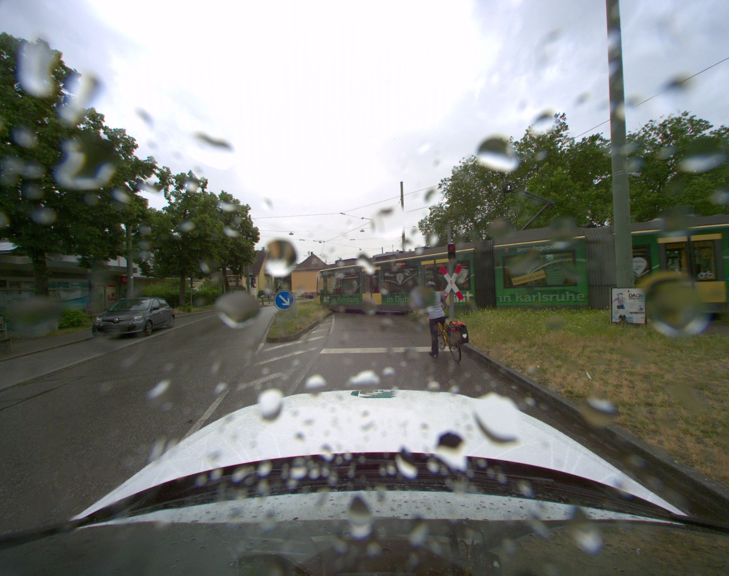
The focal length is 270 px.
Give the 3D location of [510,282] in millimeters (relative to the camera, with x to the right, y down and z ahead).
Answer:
(5521, -138, 10656)

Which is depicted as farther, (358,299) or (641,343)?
(358,299)

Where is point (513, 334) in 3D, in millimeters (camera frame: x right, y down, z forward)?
(3492, 1153, 6614)

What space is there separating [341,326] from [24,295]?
20.9 metres

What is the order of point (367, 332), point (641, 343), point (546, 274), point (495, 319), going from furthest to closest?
point (546, 274) > point (367, 332) > point (495, 319) > point (641, 343)

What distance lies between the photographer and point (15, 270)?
1613cm

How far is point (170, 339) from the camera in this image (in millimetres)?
10157

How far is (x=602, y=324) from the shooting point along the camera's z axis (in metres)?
6.36

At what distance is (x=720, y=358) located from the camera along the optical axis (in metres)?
4.54

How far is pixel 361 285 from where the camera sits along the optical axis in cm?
1648

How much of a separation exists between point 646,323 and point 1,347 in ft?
57.9

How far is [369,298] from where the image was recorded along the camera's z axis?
52.4 feet

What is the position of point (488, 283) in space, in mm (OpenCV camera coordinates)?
(4890, -120, 11189)

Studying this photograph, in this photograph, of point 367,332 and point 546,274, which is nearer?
point 367,332

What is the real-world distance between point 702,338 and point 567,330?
7.35 feet

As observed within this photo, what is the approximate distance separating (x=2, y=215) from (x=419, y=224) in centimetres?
1781

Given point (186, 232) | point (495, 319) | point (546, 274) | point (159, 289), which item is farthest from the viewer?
point (159, 289)

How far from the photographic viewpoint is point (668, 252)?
8746 millimetres

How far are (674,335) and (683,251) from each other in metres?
5.15

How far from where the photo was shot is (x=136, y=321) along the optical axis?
34.5 ft

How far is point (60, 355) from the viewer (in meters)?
7.70

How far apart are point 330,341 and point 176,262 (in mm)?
19660
